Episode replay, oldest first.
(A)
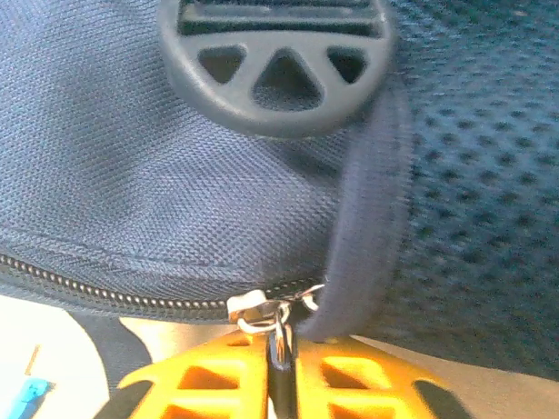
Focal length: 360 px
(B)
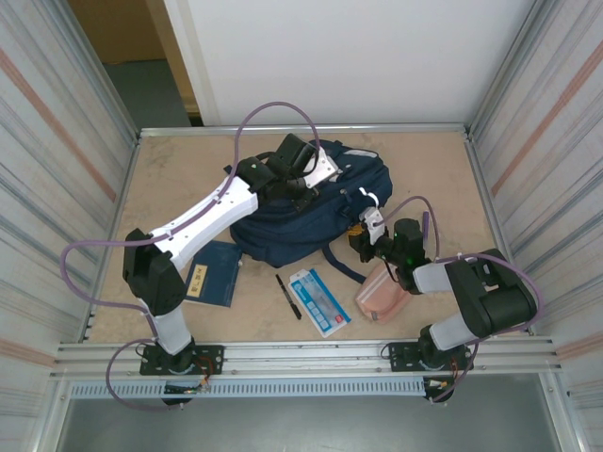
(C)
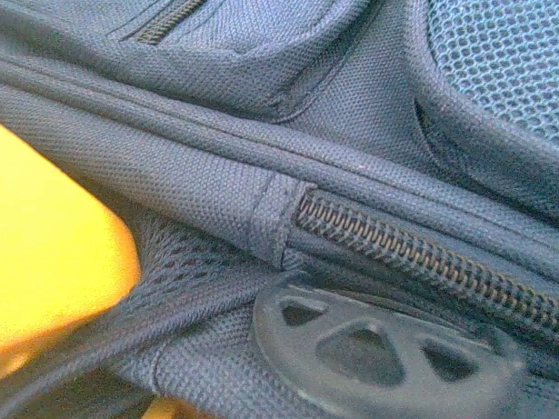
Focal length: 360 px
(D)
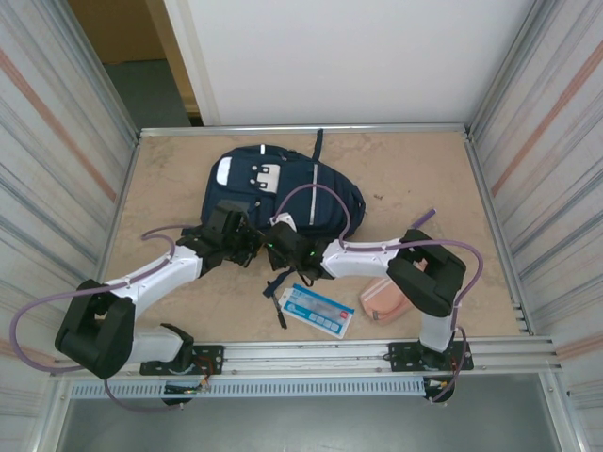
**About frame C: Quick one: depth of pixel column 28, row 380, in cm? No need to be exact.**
7 cm

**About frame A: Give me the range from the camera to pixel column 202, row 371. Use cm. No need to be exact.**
7 cm

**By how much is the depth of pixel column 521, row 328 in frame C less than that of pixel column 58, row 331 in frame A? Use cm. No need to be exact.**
12 cm

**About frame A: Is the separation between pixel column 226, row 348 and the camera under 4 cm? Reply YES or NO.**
NO

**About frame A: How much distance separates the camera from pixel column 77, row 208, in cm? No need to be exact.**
8 cm

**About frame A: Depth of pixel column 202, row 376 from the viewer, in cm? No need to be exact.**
7 cm

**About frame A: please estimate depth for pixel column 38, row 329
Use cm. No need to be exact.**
19 cm

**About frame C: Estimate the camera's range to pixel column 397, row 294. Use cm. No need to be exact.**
8 cm

